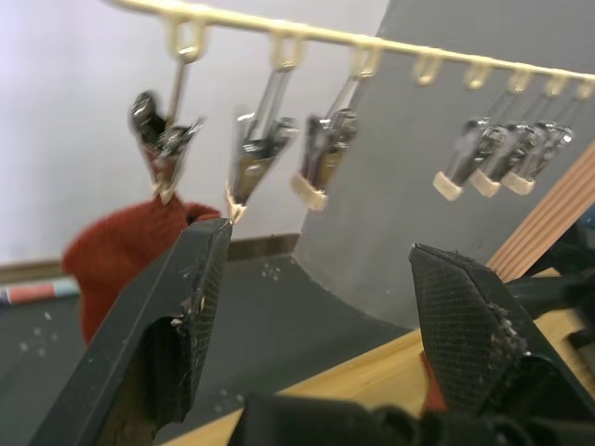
Judging by depth only, is the spot at [196, 14] nearer to the viewer than the spot at [165, 331]? Write 1 for yes and 0 for no.
0
Judging by depth only, is the spot at [340, 373] nearer to the viewer than the spot at [191, 263]? Write 1 for yes and 0 for no.
0
Give me the direct distance from the spot at [196, 14] to the spot at [166, 400]. Tell me briefly.
Just about 13.3cm.
does the spot at [166, 400] exceed 3.5cm in distance from the camera
Write 1 for yes and 0 for no.
1
What's the depth to the spot at [202, 259]? Tell me briefly.
About 7.4cm from the camera.
Less than 9cm from the camera: is that where the spot at [173, 305] is? Write 1 for yes and 0 for no.
1
What distance is there between the spot at [165, 331] and the spot at [191, 263]? Tell me briefly.
Roughly 1.5cm in a straight line.
